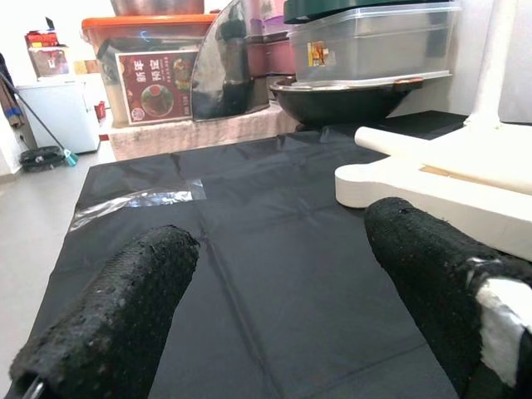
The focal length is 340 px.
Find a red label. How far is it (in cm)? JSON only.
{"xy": [155, 78], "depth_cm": 95.1}
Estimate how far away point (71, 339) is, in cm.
5.7
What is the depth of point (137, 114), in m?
0.97
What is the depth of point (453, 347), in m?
0.07
